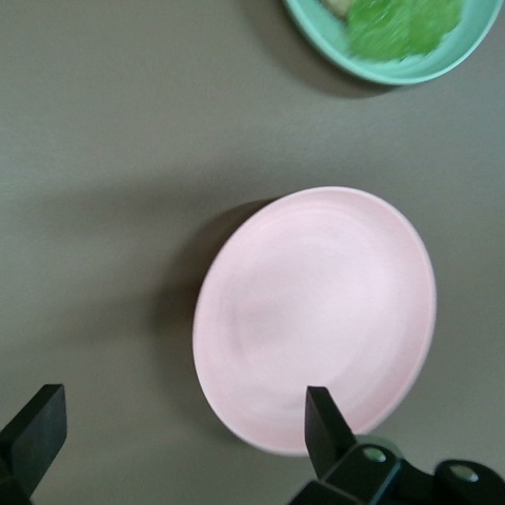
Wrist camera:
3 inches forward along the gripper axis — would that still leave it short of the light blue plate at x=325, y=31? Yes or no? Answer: yes
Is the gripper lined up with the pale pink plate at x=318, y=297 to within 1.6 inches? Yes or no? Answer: no
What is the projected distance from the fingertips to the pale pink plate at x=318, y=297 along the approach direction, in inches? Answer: about 6.4 inches
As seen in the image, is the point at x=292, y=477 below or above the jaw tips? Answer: below
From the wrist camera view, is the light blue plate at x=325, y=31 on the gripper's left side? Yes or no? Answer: no
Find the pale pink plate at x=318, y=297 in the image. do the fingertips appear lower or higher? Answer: lower
